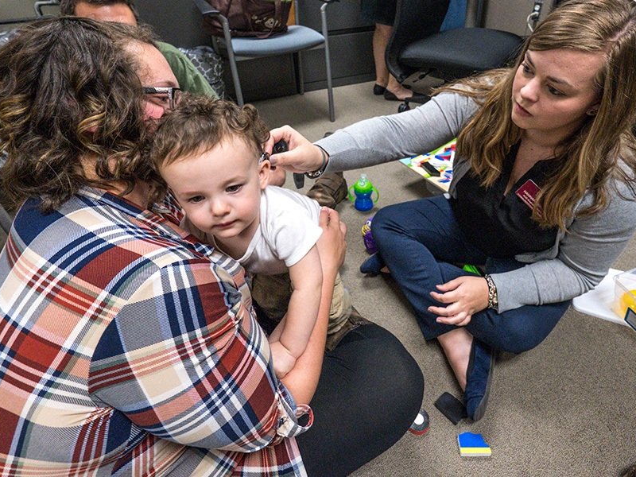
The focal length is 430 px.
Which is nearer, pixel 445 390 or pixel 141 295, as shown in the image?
pixel 141 295

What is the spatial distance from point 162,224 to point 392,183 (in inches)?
67.1

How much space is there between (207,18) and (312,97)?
1033mm

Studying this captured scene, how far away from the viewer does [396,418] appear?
917 millimetres

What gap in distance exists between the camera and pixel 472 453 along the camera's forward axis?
114cm

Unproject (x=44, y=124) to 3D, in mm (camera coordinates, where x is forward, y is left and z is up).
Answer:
(600, 370, 155)

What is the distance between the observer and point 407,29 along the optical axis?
2.18m

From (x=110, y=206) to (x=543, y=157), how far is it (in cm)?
99

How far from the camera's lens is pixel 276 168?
115cm

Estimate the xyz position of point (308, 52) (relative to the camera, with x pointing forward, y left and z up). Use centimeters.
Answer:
(320, 7, 138)

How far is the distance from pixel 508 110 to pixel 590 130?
0.21 metres

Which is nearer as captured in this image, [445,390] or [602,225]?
[602,225]

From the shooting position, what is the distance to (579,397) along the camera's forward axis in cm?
126

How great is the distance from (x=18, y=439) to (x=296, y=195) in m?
0.70

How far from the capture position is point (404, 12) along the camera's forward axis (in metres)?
2.08

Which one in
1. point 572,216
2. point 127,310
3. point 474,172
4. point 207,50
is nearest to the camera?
point 127,310

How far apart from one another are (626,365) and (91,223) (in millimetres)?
1528

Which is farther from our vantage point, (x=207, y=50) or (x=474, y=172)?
(x=207, y=50)

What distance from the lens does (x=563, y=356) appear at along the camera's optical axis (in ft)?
4.48

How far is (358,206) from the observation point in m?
2.04

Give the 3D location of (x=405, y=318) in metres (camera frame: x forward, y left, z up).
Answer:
(1.54, -0.32, -0.29)

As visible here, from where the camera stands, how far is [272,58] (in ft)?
10.2

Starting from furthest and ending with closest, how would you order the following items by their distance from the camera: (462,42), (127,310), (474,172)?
(462,42)
(474,172)
(127,310)
